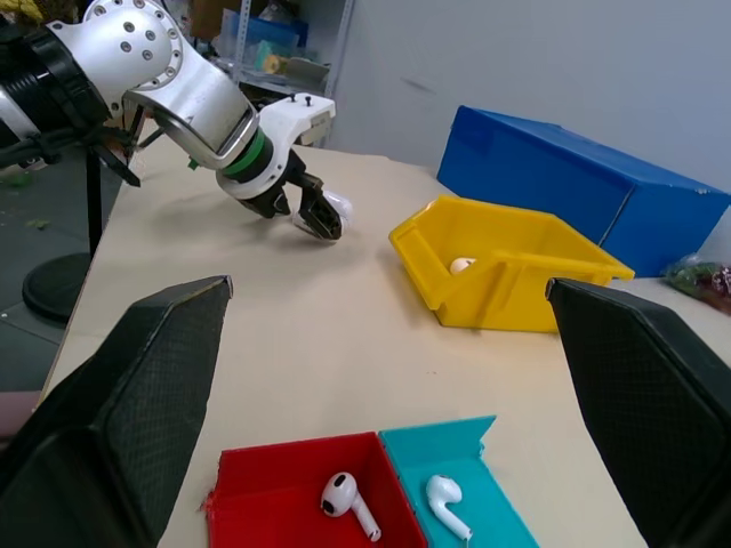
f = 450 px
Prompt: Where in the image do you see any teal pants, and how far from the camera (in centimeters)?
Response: not in frame

Prompt: The point at (97, 284) — depth?
Response: 32.0 cm

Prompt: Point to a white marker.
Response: white marker not visible

Prompt: Give the pixel coordinates of any earbuds.
Response: (346, 502)

